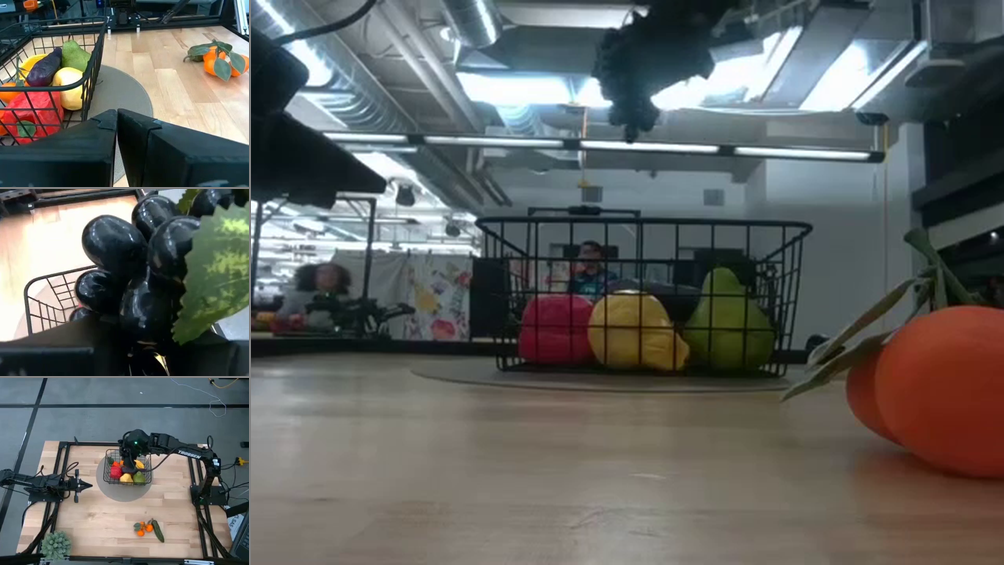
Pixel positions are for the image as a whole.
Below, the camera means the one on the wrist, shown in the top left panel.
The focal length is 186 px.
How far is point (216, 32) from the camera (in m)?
0.618
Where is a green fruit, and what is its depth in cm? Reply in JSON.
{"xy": [75, 53], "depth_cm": 37.0}
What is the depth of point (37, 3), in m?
2.131
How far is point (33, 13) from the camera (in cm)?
209.2
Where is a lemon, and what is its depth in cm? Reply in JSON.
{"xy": [71, 100], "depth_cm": 31.0}
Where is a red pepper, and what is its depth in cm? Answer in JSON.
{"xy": [32, 110], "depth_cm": 22.0}
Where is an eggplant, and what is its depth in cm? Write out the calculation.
Pixel: (46, 67)
Edges: (38, 61), (55, 73)
Size in pixels = √((55 − 38)² + (73 − 61)²) = 21 px
True size ≈ 3.6 cm
Distance = focal length × true size ÷ size in pixels = 186 × 3.6 ÷ 21 = 31.9 cm
